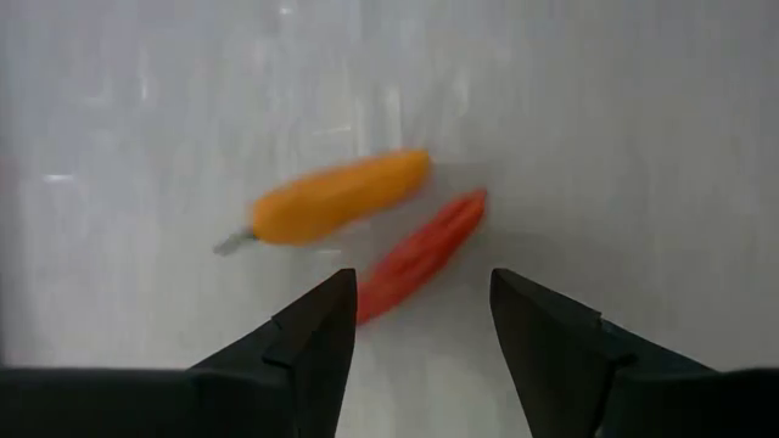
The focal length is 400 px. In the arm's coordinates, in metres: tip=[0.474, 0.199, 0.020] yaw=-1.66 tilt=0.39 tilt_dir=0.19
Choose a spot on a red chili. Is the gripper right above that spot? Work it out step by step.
Red chili: pixel (419, 254)
Going straight down, the gripper lands at: (430, 286)
Gap right in the image: about -0.003 m
Gap up in the image: about 0.010 m
Image right, in the arm's axes = (cos(yaw), sin(yaw)) = (cos(-1.66), sin(-1.66)) = (-0.089, -0.996)
Image up, in the arm's axes = (-sin(yaw), cos(yaw)) = (0.996, -0.089)
Move = gap right * image right + gap up * image up = -0.003 * (-0.089, -0.996) + 0.010 * (0.996, -0.089) = (0.010, 0.002) m
Goal = tip + move = (0.474, 0.199) + (0.010, 0.002) = (0.484, 0.201) m
Length of the move = sqrt(0.010^2 + 0.002^2) = 0.010 m
Lined up (within 0.02 m)? 0.010 < 0.02, so yes
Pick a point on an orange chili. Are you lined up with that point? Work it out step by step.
Orange chili: pixel (335, 200)
Going straight down, the gripper lands at: (430, 286)
Gap right in the image: about -0.027 m
Gap up in the image: about 0.026 m
Image right, in the arm's axes = (cos(yaw), sin(yaw)) = (cos(-1.66), sin(-1.66)) = (-0.089, -0.996)
Image up, in the arm's axes = (-sin(yaw), cos(yaw)) = (0.996, -0.089)
Move = gap right * image right + gap up * image up = -0.027 * (-0.089, -0.996) + 0.026 * (0.996, -0.089) = (0.028, 0.025) m
Goal = tip + move = (0.474, 0.199) + (0.028, 0.025) = (0.502, 0.224) m
Length of the move = sqrt(0.028^2 + 0.025^2) = 0.038 m
Lined up (within 0.02 m)? 0.038 >= 0.02, so no
